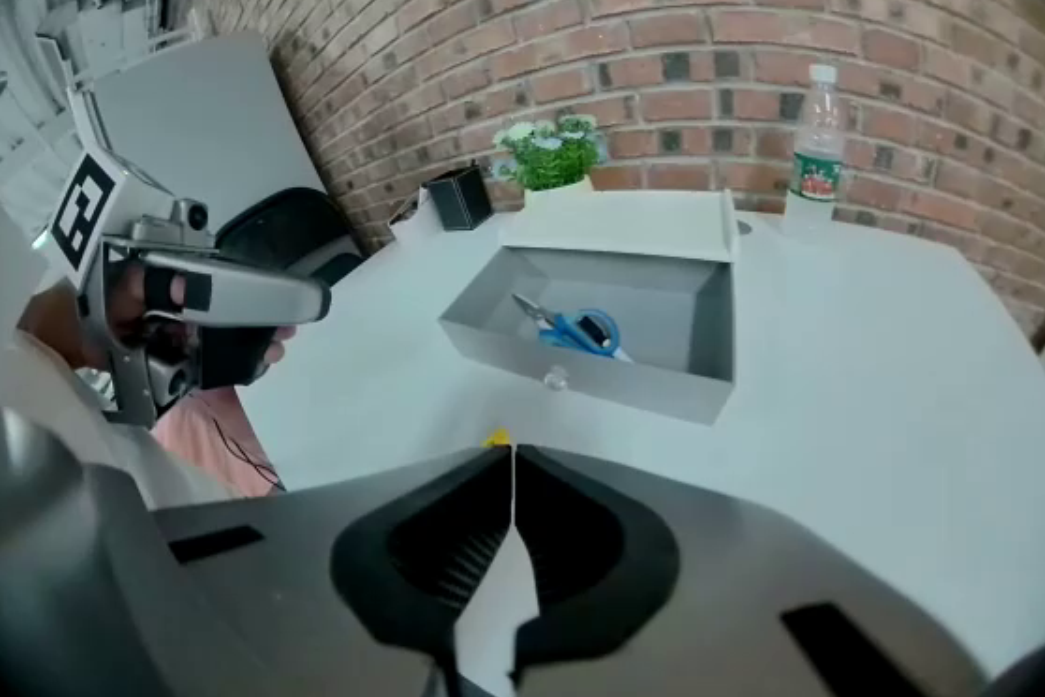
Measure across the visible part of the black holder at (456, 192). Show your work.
Actual size ≈ 11.2 cm
Edge pixels: (437, 209), (485, 189)
Apparent size = sqrt((485 - 437)^2 + (209 - 189)^2) = 52 px
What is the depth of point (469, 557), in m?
0.076
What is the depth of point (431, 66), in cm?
45.5
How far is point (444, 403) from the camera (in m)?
0.252
